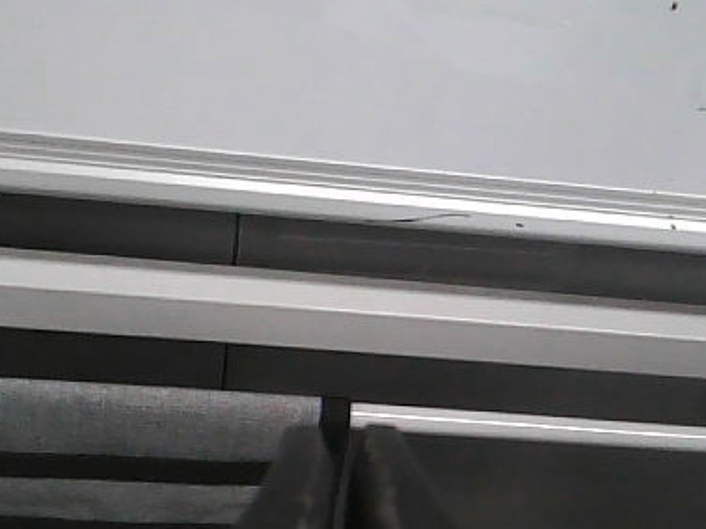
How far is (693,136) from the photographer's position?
0.29 m

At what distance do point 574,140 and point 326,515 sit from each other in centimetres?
22.3

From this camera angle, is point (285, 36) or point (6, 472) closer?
point (285, 36)

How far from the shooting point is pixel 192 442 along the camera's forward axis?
369mm

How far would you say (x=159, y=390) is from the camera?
356mm

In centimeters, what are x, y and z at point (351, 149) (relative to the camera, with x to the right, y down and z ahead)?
(-0.1, -3.7, 29.6)

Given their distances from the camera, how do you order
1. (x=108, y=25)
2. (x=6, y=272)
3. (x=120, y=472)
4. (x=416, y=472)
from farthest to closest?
(x=120, y=472) → (x=6, y=272) → (x=108, y=25) → (x=416, y=472)

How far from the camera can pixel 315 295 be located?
0.33 metres

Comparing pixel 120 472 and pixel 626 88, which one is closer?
pixel 626 88

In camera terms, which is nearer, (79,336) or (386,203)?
(386,203)

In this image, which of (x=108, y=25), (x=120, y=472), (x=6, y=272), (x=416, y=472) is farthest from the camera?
(x=120, y=472)

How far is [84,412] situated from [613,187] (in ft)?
0.71

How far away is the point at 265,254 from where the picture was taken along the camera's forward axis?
0.33 m

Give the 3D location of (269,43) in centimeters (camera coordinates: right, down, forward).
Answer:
(-2.5, -6.7, 27.5)

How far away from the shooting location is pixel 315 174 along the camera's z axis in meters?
0.30

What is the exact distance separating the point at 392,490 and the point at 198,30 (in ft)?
0.68

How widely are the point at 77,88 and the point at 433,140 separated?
113 millimetres

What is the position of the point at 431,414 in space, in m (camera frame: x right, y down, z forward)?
(0.031, 0.059, 0.366)

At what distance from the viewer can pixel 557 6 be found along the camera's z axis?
26.6 centimetres

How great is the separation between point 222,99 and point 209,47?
17 millimetres

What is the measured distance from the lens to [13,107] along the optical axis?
0.952ft

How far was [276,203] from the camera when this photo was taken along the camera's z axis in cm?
30.4

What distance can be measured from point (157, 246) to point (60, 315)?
0.146 feet
